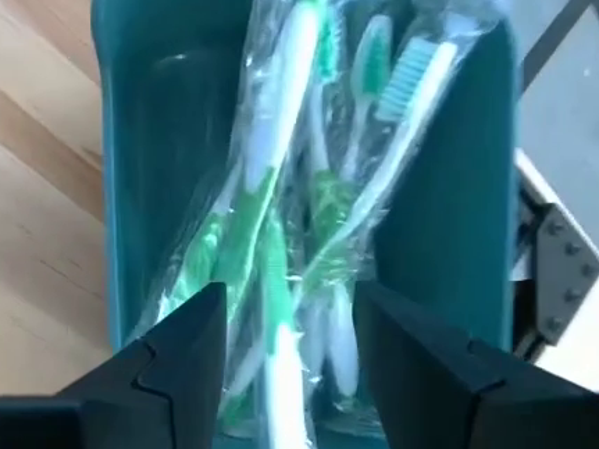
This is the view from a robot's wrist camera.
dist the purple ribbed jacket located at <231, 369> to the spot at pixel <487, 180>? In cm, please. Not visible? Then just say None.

None

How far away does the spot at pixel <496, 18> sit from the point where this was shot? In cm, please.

15.6 centimetres

